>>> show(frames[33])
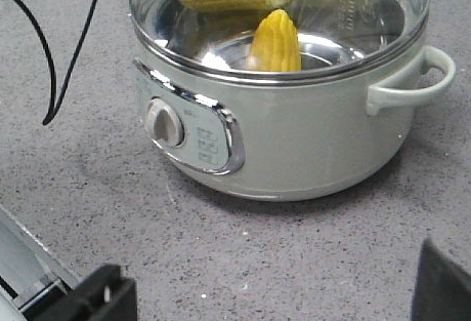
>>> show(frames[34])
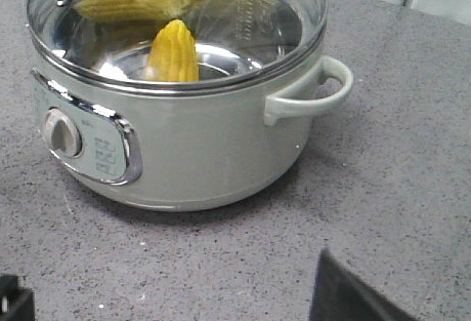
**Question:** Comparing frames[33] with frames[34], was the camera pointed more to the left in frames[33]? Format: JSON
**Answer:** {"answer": "yes"}

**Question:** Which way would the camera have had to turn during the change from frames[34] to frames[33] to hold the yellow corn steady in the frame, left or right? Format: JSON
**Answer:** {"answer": "right"}

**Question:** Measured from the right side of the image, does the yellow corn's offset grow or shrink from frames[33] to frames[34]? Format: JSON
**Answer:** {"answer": "grow"}

